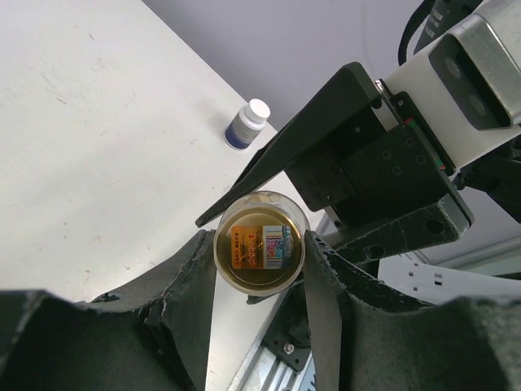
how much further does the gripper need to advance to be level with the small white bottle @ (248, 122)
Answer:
34.4 cm
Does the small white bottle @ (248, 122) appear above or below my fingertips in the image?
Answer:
above
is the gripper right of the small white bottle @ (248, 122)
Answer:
yes
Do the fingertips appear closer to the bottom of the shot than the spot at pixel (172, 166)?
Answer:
yes
